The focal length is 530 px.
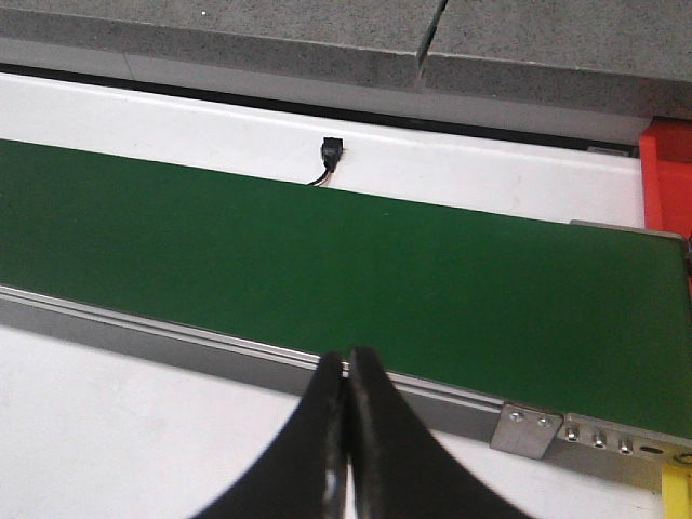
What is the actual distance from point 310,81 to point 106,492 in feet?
1.40

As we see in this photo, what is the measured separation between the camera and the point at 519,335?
1.114 ft

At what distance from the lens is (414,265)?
38.0cm

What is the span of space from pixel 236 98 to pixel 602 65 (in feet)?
1.28

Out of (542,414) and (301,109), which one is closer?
(542,414)

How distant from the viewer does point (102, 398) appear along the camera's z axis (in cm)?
40.7

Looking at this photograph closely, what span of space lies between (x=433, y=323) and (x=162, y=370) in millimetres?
217

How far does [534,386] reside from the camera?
1.042 feet

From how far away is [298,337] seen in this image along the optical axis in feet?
1.15

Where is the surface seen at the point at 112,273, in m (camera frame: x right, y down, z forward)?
(-0.170, 0.019, 0.396)

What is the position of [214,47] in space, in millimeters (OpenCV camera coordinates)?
(-137, -214, 574)

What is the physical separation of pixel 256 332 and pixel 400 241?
0.406 ft

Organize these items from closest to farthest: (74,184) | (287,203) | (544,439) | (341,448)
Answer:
(341,448) → (544,439) → (287,203) → (74,184)

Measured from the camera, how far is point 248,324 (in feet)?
1.18

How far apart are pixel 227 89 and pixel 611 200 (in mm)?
431

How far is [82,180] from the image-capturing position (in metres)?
0.47

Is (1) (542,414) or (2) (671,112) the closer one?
(1) (542,414)

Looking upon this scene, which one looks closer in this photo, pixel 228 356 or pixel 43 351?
pixel 228 356

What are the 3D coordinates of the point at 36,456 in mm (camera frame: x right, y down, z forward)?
(-218, 149, 381)

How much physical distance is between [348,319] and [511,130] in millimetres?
317

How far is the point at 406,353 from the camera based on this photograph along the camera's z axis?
1.106 feet

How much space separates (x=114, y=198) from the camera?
449 mm

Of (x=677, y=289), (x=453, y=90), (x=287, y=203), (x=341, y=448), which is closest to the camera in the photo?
(x=341, y=448)
